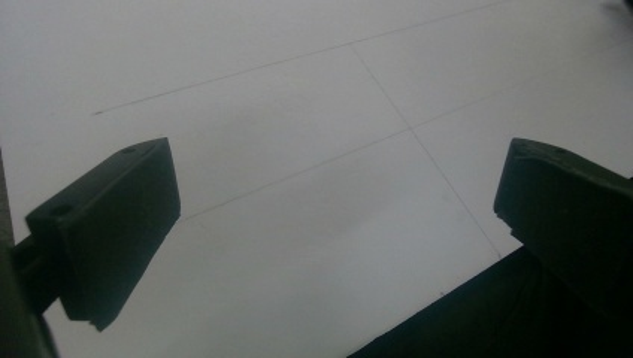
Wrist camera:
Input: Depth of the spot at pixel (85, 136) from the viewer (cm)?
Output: around 19.9cm
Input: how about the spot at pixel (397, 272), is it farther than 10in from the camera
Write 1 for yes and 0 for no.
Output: 0
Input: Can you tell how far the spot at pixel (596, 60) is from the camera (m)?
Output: around 0.310m
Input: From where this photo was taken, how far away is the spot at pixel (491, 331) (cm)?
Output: around 18.5cm
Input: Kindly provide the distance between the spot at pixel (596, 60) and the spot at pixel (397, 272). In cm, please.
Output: around 30.4cm
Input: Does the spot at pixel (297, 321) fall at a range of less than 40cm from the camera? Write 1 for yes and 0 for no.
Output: 1
